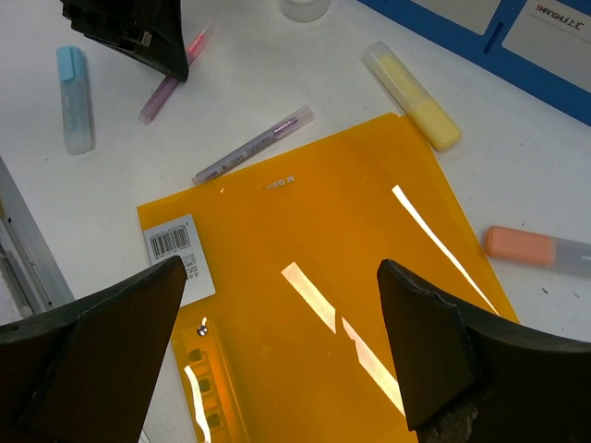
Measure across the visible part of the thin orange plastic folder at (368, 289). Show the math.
Actual size ~ 24.6 cm
Edge pixels: (177, 361), (481, 248)
Size in pixels = sqrt((481 - 177)**2 + (361 - 248)**2) = 324 px
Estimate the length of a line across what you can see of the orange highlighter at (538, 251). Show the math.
Actual size ~ 2.3 cm
Edge pixels: (536, 265), (542, 234)
Size in pixels = sqrt((542 - 536)**2 + (265 - 234)**2) = 32 px
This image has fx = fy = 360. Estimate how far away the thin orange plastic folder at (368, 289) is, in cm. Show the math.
Distance from the camera = focal length * actual size / size in pixels = 360 * 24.6 / 324 = 27.3 cm
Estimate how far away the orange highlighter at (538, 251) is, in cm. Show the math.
Distance from the camera = focal length * actual size / size in pixels = 360 * 2.3 / 32 = 25.9 cm
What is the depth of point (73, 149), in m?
0.34
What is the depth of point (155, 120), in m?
0.34
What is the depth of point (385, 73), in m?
0.32
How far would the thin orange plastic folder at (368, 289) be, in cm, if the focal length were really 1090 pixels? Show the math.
Distance from the camera = focal length * actual size / size in pixels = 1090 * 24.6 / 324 = 82.8 cm
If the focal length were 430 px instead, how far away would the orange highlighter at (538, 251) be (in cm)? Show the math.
Distance from the camera = focal length * actual size / size in pixels = 430 * 2.3 / 32 = 30.9 cm
